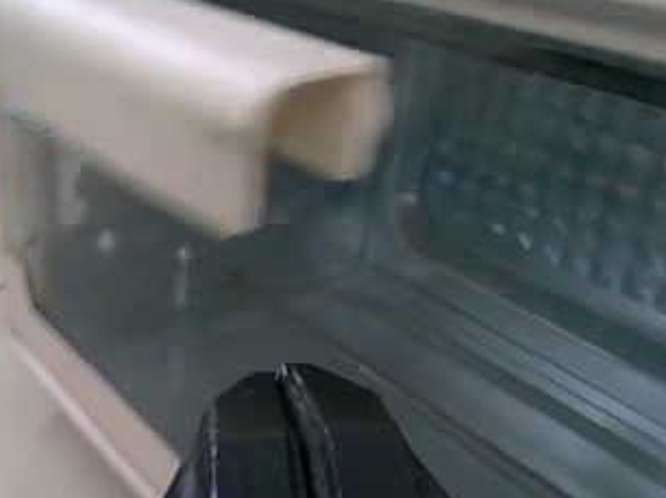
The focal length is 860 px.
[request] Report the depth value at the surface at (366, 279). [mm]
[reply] Somewhere near 402 mm.
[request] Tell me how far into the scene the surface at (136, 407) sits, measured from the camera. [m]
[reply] Looks like 0.271 m.
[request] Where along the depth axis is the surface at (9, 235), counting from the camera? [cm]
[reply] Looks like 29.9 cm.
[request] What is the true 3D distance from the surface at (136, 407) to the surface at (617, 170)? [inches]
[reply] Just about 7.6 in.
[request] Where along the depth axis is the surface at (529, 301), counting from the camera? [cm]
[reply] 37.1 cm, roughly.
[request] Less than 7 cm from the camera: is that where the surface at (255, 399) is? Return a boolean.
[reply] false
